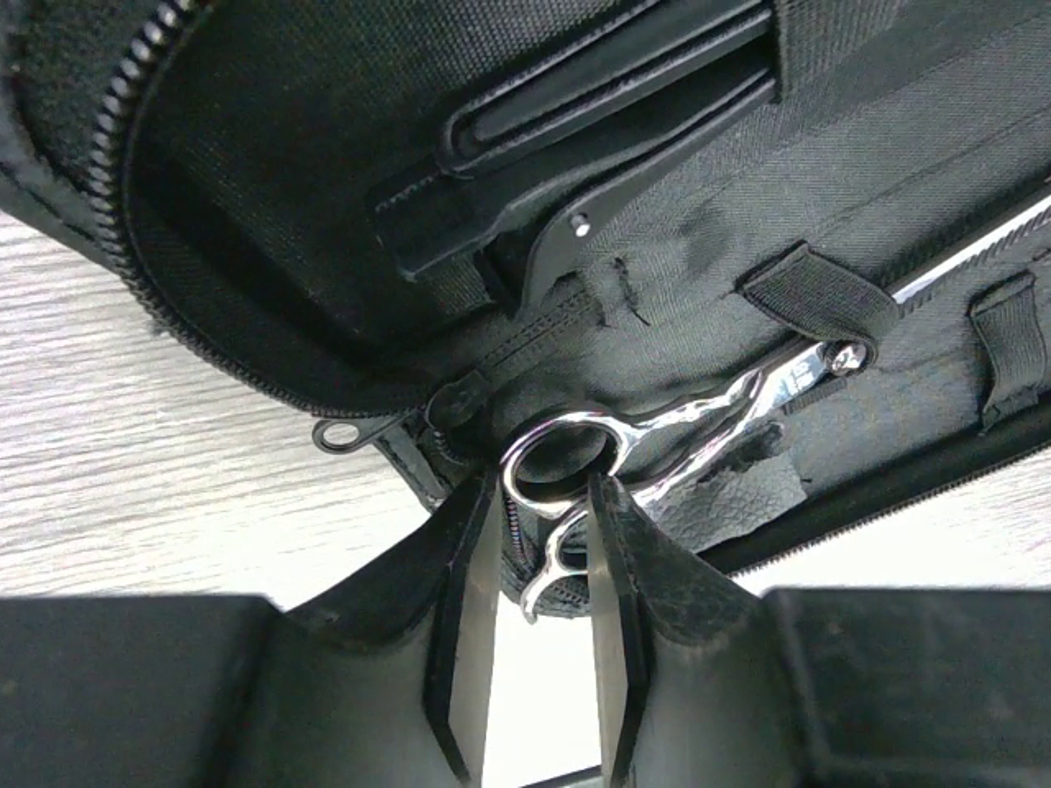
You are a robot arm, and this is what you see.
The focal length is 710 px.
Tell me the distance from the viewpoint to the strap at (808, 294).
14.4 cm

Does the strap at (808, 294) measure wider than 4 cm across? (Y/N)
N

